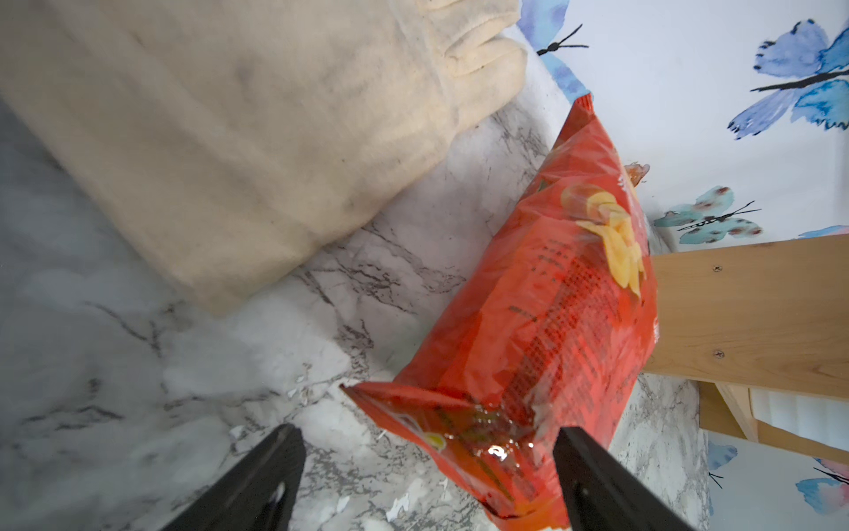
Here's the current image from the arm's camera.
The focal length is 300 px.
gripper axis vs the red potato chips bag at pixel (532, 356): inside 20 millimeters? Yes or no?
No
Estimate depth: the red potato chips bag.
About 100 millimeters
